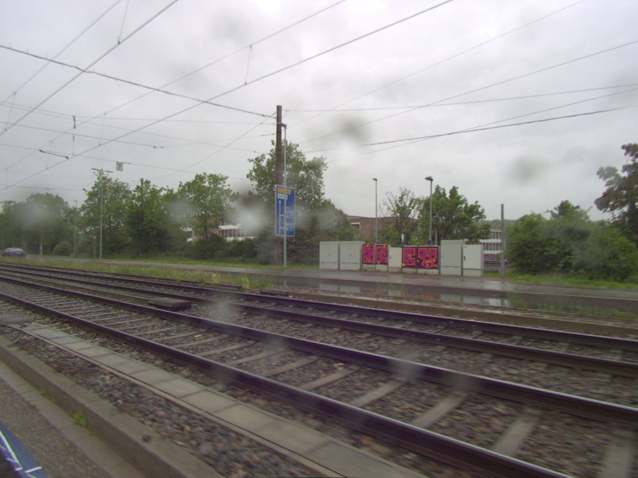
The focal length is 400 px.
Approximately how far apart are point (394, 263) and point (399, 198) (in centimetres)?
3113

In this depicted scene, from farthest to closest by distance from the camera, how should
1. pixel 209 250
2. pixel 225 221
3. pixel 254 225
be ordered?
pixel 225 221, pixel 209 250, pixel 254 225

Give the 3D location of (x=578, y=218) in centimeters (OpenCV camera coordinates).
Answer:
(1104, -87, 1701)

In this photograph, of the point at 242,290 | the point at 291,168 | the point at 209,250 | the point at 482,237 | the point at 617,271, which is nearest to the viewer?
the point at 242,290

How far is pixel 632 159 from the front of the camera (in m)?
29.5

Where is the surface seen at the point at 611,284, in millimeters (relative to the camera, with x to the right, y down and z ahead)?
(9660, 1452, 13237)

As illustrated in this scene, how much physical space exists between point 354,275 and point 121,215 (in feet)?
176

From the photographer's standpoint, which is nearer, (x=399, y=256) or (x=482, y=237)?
(x=399, y=256)

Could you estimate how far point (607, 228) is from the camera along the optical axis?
57.6ft

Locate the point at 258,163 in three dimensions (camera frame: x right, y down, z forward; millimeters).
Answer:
(-6556, -8071, 43348)

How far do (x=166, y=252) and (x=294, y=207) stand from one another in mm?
34039

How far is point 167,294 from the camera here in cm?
1152

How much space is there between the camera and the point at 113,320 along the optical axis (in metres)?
20.2

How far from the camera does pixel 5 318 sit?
24.4 feet

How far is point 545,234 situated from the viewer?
18.0 m

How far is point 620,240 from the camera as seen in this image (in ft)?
53.6

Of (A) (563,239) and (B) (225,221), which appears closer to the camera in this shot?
(A) (563,239)

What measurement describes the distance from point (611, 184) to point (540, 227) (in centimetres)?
1991

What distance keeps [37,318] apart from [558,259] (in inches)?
803

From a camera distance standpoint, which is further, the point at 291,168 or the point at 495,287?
the point at 291,168

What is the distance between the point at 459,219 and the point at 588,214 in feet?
59.0

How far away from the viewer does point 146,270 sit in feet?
62.8

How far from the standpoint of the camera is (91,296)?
10.9 meters
